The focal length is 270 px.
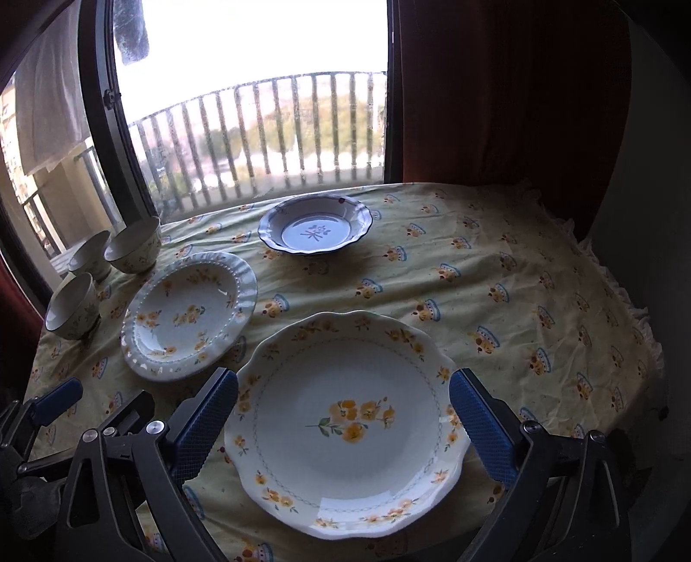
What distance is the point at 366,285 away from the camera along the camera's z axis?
340 mm

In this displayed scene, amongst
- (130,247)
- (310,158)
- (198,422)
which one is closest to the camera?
(198,422)

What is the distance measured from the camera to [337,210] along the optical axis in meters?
0.444

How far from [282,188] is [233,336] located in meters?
0.567

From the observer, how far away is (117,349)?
272 mm

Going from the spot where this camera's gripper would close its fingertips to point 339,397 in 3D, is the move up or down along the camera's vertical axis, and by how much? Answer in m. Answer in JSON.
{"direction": "down", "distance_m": 0.058}

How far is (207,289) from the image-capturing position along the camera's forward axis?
33.3 centimetres

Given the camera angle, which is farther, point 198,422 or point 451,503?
point 451,503

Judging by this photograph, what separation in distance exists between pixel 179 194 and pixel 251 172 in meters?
0.231

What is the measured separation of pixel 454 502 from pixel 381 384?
0.457 feet

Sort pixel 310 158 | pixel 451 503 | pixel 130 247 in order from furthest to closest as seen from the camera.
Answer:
1. pixel 310 158
2. pixel 130 247
3. pixel 451 503

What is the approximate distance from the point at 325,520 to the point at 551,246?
1.817ft

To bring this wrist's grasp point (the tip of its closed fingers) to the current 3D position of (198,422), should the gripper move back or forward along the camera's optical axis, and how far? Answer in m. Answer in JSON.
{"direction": "back", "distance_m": 0.057}

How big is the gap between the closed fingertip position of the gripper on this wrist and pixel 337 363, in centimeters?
13.3

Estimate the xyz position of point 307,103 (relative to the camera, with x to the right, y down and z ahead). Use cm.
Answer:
(-9.1, -49.4, 54.7)

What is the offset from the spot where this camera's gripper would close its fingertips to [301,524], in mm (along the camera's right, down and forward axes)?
(-31, 129, 10)

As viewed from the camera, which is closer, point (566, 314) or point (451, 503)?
point (451, 503)

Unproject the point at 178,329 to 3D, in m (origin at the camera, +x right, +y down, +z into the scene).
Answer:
(-0.212, 0.042, 0.294)

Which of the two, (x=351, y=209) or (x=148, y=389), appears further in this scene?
(x=351, y=209)

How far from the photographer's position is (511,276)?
13.49 inches

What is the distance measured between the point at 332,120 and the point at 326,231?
1.309 ft

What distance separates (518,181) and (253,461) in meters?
0.773

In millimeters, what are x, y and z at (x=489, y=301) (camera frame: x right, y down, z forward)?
(193, 7, 315)

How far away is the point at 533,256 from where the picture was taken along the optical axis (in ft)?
1.222

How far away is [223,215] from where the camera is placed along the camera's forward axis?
0.488 m

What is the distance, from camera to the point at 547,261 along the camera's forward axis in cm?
36.4

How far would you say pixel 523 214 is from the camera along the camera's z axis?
18.62 inches
